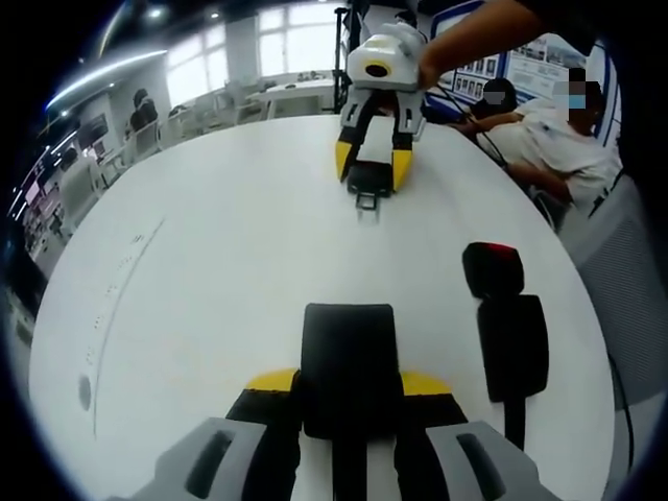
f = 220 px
does pixel 425,385 sit further than 4 cm away from the lens
=> yes
Depth of pixel 314,154 minus depth of pixel 396,91 in centimetres? Digits only.
=> 12.0
Which would the camera see as farther away: pixel 267,283 or pixel 310,138?
=> pixel 310,138
Is pixel 188,119 at a shallower depth than pixel 238,335?
=> no
I'm wondering how far pixel 238,335 is from pixel 314,154. (Unit: centimetres) Digits only.
=> 29.1
What's the 3D distance pixel 267,283 to pixel 188,119 in centimetres? Digits only.
=> 346.5
